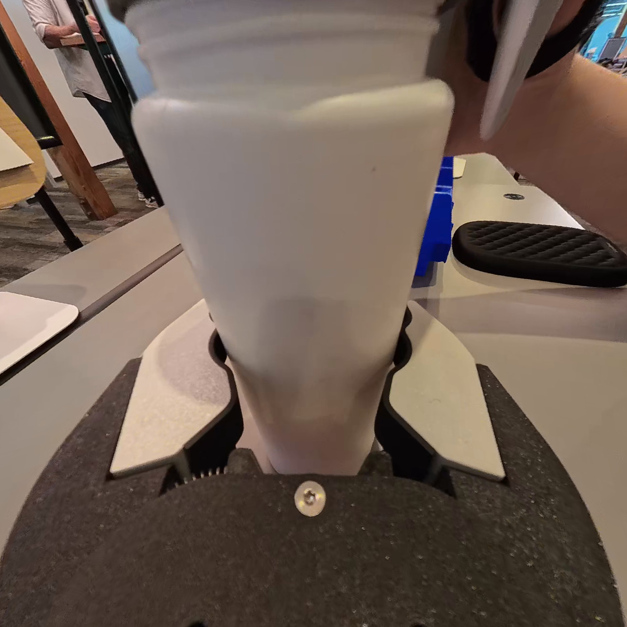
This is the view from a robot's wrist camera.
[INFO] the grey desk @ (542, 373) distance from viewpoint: 8 in
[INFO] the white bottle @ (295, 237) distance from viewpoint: 2 in
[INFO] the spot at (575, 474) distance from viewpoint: 6 in
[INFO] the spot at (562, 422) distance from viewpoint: 7 in
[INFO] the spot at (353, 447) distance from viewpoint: 5 in
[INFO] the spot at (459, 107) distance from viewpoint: 6 in
